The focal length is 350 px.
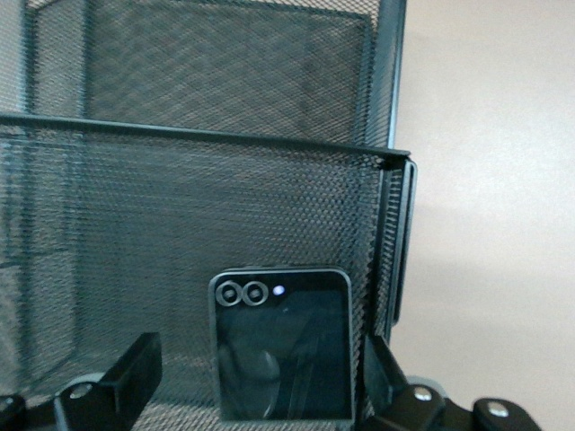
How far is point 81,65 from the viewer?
291 millimetres

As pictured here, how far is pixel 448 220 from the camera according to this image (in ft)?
1.036

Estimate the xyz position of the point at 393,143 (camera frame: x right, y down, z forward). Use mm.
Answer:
(53, -38, 178)

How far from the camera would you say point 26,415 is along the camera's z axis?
101 mm

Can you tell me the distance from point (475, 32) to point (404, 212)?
0.233m

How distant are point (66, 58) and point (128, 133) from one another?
0.614ft

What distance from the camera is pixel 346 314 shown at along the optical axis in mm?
175

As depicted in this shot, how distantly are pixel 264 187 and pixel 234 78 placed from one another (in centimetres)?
9.7

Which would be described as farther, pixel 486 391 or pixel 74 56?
pixel 486 391

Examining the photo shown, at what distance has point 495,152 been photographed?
1.016ft

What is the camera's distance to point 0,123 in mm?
156

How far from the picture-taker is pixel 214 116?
303 millimetres

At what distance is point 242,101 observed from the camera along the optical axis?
0.302m

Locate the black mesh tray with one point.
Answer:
(224, 138)

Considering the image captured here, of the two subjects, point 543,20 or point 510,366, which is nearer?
point 543,20

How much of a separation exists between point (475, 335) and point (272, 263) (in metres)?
0.205

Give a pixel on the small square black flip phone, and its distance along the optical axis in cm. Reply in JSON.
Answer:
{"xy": [279, 350], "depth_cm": 17.6}

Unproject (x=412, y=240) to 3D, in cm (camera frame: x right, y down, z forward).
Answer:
(11.2, 2.1, 31.7)

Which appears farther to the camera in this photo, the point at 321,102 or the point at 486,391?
the point at 486,391
